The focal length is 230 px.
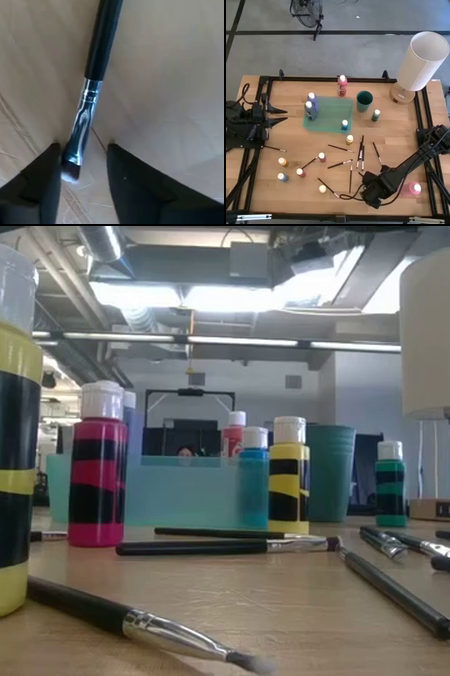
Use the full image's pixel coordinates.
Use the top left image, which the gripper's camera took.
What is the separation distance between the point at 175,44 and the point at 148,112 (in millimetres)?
27

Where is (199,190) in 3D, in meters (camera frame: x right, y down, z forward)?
(0.040, 0.037, 0.119)

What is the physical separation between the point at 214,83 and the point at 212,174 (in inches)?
1.73

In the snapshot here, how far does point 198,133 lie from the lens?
0.105 meters

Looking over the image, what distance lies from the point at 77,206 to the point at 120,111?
0.178ft

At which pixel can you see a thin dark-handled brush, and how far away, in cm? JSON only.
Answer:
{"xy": [88, 80], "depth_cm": 8.5}

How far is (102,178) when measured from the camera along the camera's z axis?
0.352 feet

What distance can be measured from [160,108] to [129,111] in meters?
0.012

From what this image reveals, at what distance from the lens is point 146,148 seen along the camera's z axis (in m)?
0.104

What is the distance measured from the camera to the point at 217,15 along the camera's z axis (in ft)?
0.279

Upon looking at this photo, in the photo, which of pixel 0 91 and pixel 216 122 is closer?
pixel 0 91

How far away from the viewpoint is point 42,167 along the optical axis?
0.247ft

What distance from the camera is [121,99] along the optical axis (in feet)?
0.302

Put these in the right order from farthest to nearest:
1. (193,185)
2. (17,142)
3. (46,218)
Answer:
1. (193,185)
2. (17,142)
3. (46,218)

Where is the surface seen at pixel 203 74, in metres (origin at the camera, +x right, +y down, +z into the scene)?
(0.033, -0.014, 0.093)

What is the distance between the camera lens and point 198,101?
98mm

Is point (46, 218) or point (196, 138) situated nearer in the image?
point (46, 218)

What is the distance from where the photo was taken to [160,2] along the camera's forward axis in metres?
0.080
